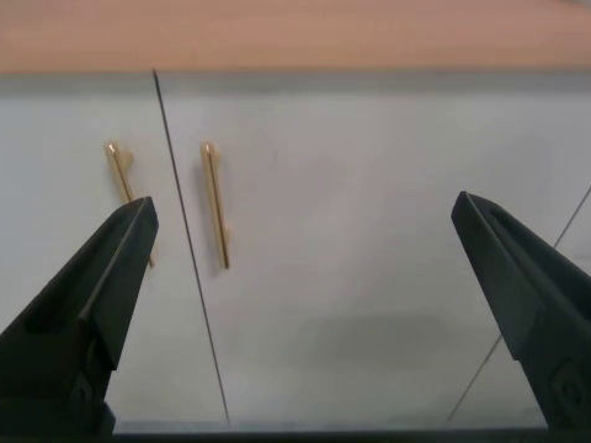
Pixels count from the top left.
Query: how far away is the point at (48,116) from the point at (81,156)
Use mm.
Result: A string stretched from the point at (81,156) to the point at (48,116) would measure 42 millimetres.
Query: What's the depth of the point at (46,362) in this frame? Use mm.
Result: In camera coordinates, the point at (46,362) has a depth of 72 millimetres.
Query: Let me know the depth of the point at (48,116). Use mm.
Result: The camera sees the point at (48,116) at a depth of 315 millimetres.
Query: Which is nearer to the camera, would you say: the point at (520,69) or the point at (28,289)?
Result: Looking at the point at (520,69) and the point at (28,289), the camera sits closer to the point at (520,69).
